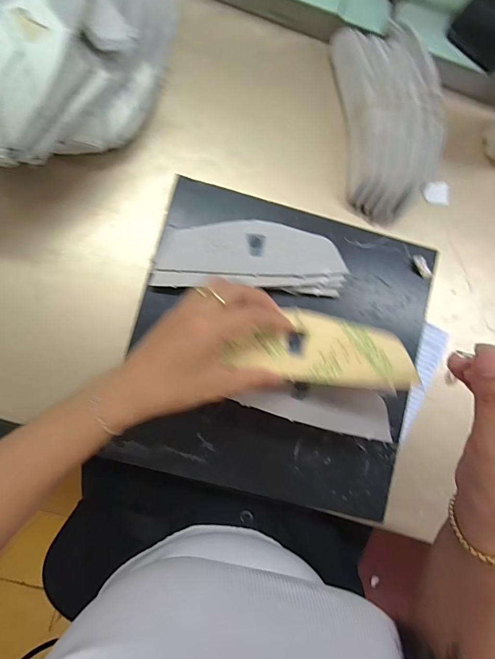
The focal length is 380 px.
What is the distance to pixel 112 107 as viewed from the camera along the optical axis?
1.247 feet

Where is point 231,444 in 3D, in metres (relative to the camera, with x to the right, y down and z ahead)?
(-0.017, 0.118, 0.387)

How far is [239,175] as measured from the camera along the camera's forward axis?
433 millimetres

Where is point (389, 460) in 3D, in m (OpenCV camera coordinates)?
(0.150, 0.140, 0.406)

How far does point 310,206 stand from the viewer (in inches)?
17.16

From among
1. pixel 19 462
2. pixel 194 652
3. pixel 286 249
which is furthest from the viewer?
pixel 286 249

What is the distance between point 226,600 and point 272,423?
17.8cm

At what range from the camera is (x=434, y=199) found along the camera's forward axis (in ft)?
1.53

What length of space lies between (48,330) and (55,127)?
7.86 inches

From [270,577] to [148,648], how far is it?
0.09 meters

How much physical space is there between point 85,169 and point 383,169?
32.4 cm

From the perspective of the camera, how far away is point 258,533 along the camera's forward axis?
0.38m

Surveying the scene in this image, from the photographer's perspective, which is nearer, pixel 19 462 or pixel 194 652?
pixel 194 652

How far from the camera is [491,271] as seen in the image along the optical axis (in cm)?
47.2

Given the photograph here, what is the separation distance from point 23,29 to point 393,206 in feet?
1.22

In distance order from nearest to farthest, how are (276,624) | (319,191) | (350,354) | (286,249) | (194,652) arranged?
(194,652), (276,624), (350,354), (286,249), (319,191)

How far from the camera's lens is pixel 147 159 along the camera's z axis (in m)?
0.43

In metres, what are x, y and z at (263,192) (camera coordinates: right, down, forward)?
(0.018, -0.151, 0.428)

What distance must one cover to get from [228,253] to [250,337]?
0.353 ft

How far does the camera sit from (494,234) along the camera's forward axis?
473 millimetres

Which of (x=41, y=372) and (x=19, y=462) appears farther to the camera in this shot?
(x=41, y=372)

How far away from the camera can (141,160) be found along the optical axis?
0.43 metres

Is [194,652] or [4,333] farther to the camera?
[4,333]
